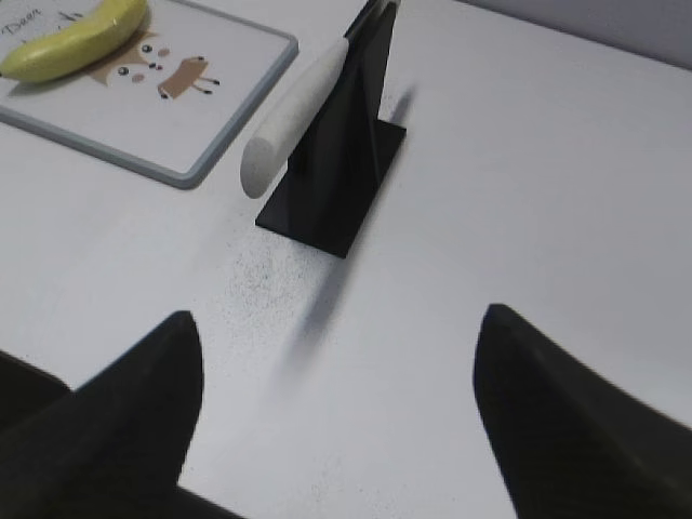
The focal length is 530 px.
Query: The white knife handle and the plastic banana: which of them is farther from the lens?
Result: That's the plastic banana.
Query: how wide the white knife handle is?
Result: That'd be about 0.022 m.
